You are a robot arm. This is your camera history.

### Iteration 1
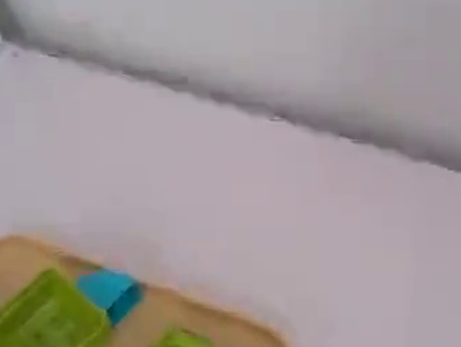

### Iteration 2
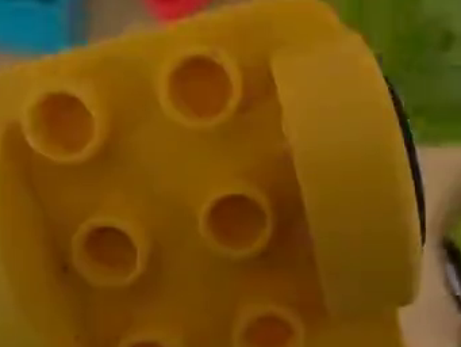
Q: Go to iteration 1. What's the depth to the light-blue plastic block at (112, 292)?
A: 376 mm
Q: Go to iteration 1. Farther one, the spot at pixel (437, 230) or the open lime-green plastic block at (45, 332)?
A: The spot at pixel (437, 230)
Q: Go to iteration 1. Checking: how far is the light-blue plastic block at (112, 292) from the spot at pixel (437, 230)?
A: 261 mm
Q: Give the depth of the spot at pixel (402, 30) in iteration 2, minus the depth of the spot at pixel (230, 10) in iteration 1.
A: -312 mm
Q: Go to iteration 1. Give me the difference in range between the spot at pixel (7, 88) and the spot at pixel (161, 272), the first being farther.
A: 125 mm
